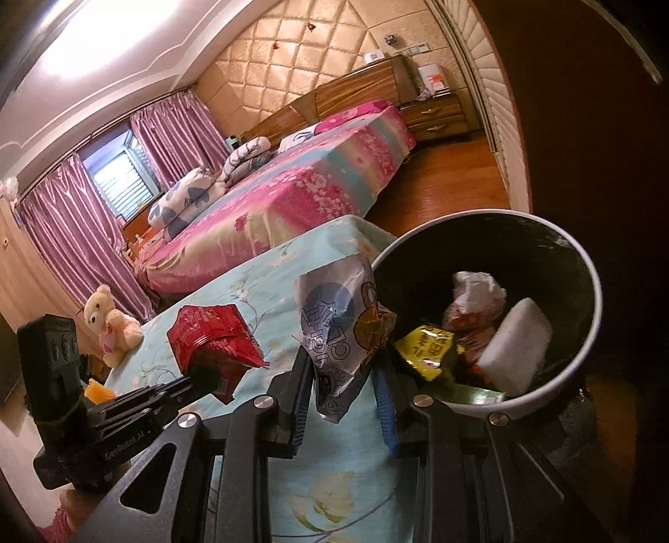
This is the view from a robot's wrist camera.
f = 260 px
Q1. What is the depth value of the yellow packet at (422, 347)?
A1. Approximately 7.8 inches

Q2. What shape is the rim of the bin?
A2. The rim of the bin is round.

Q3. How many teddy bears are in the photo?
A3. There is one teddy bear.

Q4. depth from camera for the red packet at (209, 338)
A4. Approximately 6.0 inches

Q5. Depth estimate for the spot at (295, 404), please.
A5. Approximately 3.1 inches

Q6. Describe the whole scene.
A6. This is a wide, tilted view of a bedroom, with a bed under a colourful pink bedspread, purple curtains by a window and a padded wall behind the headboard. In front, black gripper arms reach over a surface covered with a light blue patterned cloth, with crumpled wrappers near their tips. To the right is an open bin with some rubbish inside.

